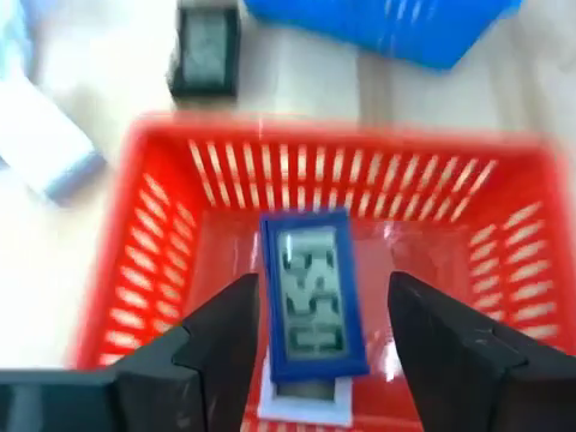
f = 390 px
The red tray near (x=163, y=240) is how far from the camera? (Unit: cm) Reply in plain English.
The red tray near (x=163, y=240) sits 15.3 cm from the camera.
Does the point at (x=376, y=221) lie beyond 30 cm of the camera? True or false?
false
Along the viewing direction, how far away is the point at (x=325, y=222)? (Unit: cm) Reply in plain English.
The point at (x=325, y=222) appears at a camera distance of 14.9 cm.
